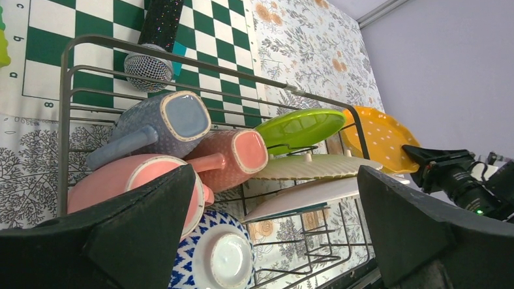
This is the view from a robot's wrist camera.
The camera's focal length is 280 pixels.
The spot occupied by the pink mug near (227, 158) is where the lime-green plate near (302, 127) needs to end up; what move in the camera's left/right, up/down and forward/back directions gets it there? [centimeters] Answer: Left by 7.8 cm, down by 3.2 cm, back by 9.3 cm
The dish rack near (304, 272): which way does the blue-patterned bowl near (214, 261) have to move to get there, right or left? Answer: Right
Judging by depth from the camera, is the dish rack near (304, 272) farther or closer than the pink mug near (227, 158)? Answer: Farther
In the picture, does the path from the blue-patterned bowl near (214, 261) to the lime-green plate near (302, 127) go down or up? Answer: Up
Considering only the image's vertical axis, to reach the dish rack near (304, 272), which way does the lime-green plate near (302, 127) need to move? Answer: Down
